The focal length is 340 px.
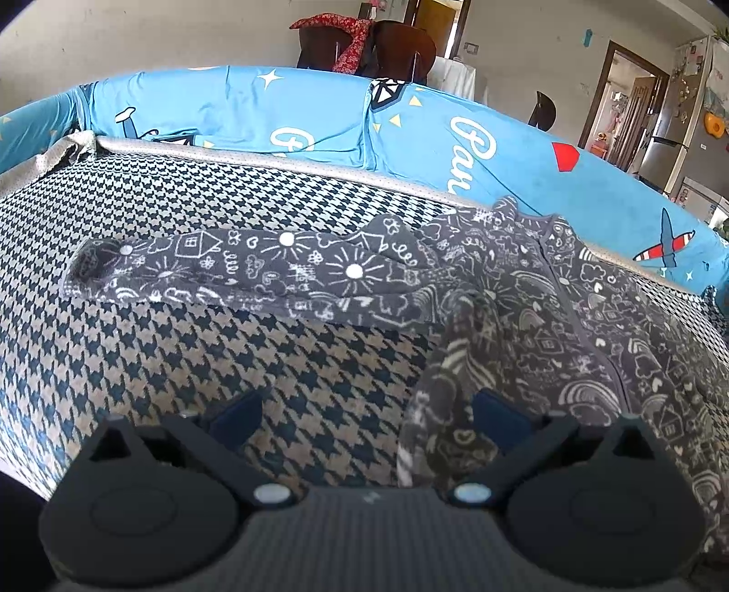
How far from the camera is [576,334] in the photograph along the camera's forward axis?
1.009 ft

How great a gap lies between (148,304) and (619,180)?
28.59 inches

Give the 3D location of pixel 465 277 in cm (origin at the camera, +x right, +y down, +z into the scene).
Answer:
(8.9, -3.5, 31.6)

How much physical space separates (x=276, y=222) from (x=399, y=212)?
0.534 ft

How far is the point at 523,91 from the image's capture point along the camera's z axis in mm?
2997

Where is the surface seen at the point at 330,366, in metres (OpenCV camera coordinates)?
(-0.029, 0.037, 0.237)

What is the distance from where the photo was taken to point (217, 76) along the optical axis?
458mm

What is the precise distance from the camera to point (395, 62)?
1.230m

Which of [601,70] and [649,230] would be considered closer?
[649,230]

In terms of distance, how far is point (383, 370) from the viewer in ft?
0.804

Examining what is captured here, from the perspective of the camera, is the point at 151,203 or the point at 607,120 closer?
the point at 151,203

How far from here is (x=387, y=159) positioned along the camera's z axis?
501 millimetres

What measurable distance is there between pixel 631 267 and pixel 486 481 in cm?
64.9

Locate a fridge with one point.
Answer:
(675, 137)

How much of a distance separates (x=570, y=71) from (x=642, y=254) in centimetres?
380.0

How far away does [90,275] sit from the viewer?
9.23 inches

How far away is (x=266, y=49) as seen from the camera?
127.9 centimetres

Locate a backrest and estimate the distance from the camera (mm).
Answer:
[319,123], 487 mm

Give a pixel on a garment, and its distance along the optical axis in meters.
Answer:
(524, 292), 0.340 meters

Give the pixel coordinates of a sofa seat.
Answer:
(182, 364)

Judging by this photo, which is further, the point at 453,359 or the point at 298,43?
the point at 298,43
